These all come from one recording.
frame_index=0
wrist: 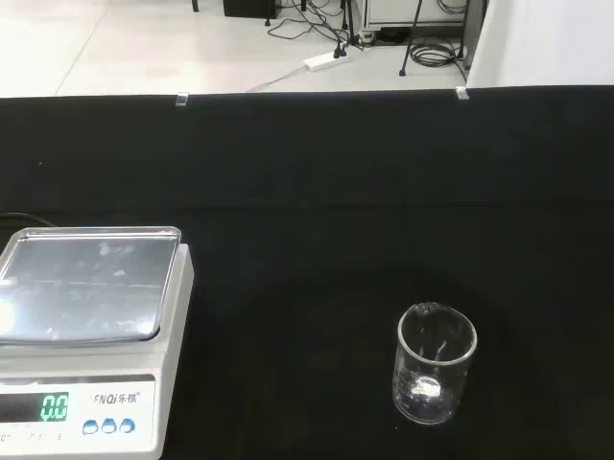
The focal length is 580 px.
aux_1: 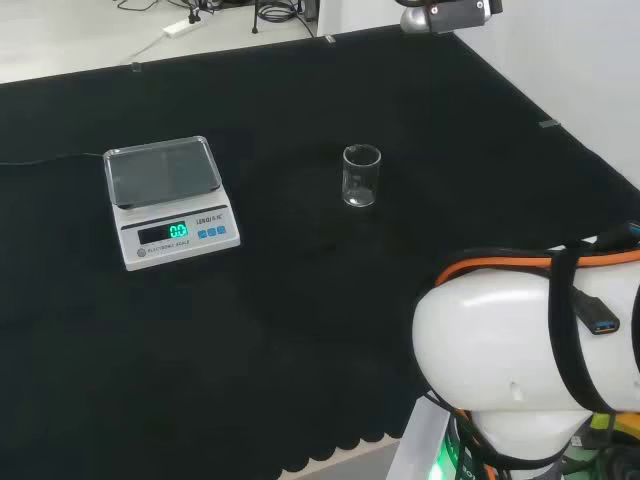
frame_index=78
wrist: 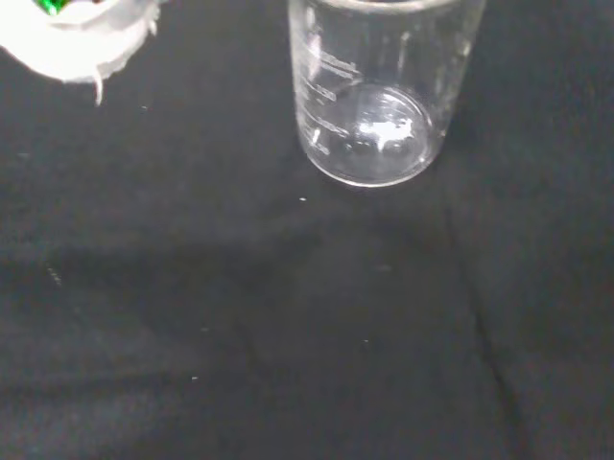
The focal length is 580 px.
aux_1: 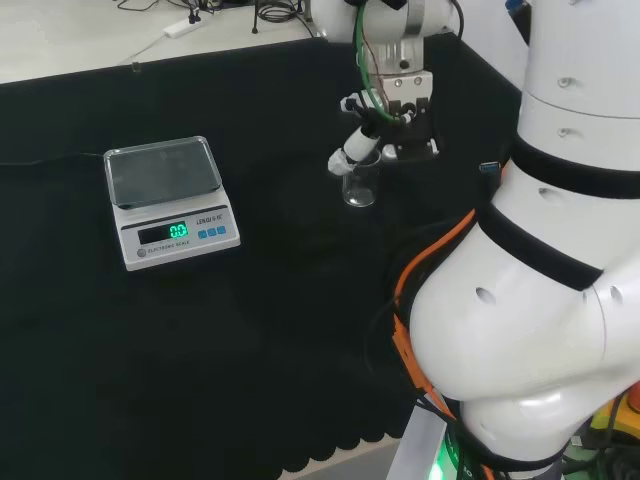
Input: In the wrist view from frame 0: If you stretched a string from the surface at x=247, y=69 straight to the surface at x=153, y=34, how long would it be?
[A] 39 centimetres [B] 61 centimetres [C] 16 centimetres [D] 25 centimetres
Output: [B] 61 centimetres
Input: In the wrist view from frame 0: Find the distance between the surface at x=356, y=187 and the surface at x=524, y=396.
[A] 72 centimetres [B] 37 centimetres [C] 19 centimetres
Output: [B] 37 centimetres
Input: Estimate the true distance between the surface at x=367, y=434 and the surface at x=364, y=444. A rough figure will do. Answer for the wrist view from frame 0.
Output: 1 centimetre.
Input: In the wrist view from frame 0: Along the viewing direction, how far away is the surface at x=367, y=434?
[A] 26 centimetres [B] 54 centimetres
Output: [B] 54 centimetres
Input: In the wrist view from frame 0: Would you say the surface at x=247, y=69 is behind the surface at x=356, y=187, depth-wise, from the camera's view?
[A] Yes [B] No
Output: [A] Yes
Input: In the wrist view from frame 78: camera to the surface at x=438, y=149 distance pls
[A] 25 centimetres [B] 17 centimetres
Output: [A] 25 centimetres
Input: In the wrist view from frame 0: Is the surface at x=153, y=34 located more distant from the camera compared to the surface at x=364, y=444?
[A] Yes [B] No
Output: [A] Yes
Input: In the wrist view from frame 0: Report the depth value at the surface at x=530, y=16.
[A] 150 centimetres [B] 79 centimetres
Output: [A] 150 centimetres
